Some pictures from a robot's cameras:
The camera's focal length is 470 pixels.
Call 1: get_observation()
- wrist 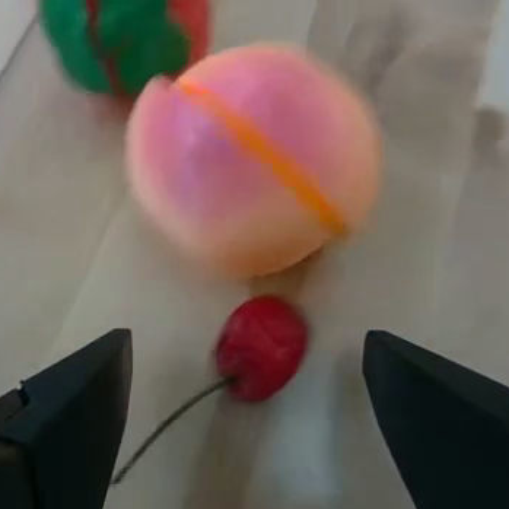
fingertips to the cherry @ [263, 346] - 0.6 cm
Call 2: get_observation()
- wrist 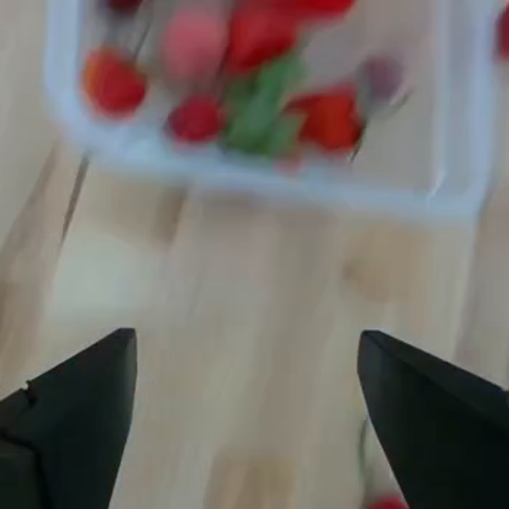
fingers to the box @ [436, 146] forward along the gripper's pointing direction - 18.3 cm
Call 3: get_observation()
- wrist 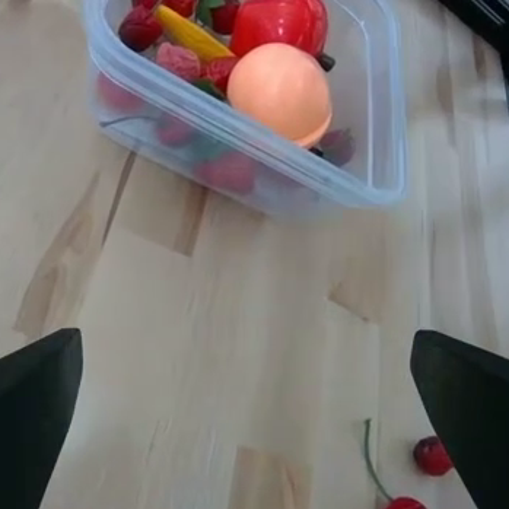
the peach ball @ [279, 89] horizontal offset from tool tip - 2.3 cm to the right
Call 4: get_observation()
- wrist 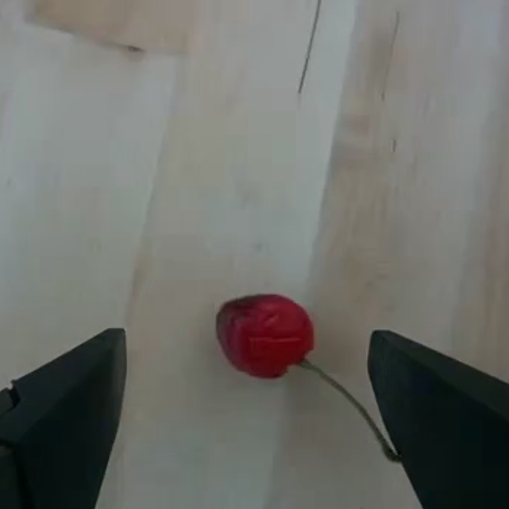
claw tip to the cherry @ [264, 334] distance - 0.6 cm
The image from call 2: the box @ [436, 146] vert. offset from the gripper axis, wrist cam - 2.8 cm up
